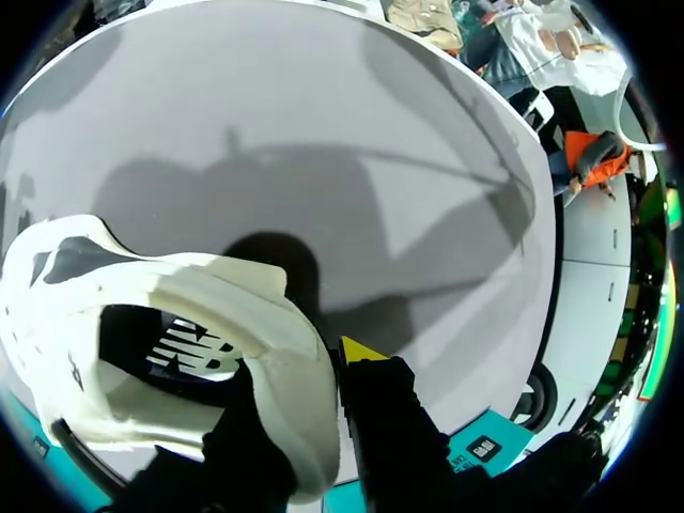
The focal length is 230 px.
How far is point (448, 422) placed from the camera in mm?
250

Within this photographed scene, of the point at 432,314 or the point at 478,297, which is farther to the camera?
the point at 478,297

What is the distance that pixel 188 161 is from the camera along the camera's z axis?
0.125 m

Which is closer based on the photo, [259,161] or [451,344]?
[259,161]

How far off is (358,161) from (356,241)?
64mm

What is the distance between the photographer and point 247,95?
13.5 cm

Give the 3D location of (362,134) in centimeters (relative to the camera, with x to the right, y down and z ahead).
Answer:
(2.4, -10.2, 17.0)

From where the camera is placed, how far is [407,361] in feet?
0.660

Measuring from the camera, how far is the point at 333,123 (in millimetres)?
161

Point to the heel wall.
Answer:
(289, 357)

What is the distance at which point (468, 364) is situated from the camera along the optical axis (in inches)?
9.67

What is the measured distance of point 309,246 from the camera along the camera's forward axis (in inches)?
6.30

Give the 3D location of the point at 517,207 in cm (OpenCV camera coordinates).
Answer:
(30.2, -7.9, 27.6)

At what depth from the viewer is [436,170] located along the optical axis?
20.1cm

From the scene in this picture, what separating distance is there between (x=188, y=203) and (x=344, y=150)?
0.404ft

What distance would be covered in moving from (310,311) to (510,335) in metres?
0.366

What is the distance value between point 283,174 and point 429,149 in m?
0.149

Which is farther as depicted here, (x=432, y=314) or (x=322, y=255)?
(x=432, y=314)
